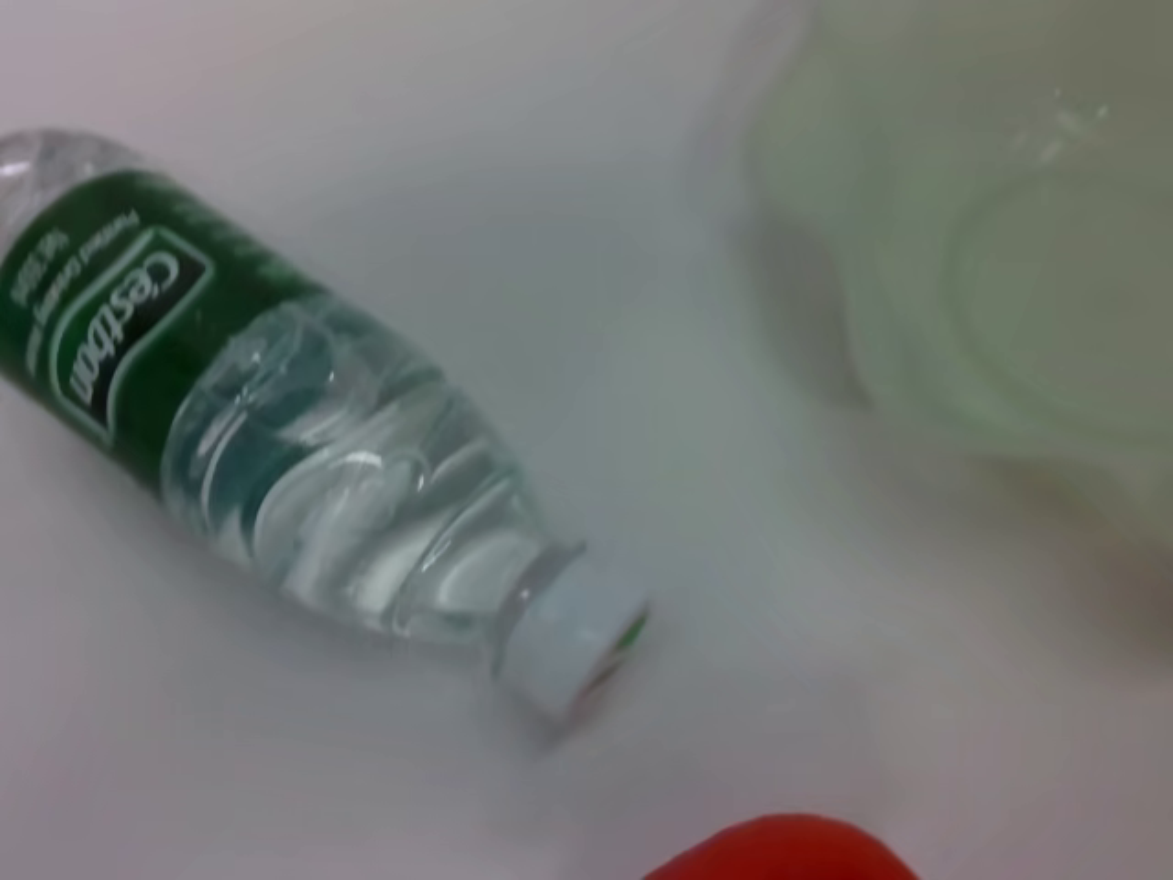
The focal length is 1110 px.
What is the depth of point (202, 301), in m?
0.23
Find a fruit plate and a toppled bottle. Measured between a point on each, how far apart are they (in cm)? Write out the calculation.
Fruit plate: pixel (972, 239), depth ≈ 31.9 cm
Toppled bottle: pixel (275, 422), depth ≈ 22.3 cm
Offset across the image ≈ 18.0 cm
Depth offset = 31.9 - 22.3 = 9.6 cm
Total distance = √(offset across the image² + depth offset²) = √(18.0² + 9.6²) = 20.4 cm
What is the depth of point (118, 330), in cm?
22.8
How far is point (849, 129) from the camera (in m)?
0.31
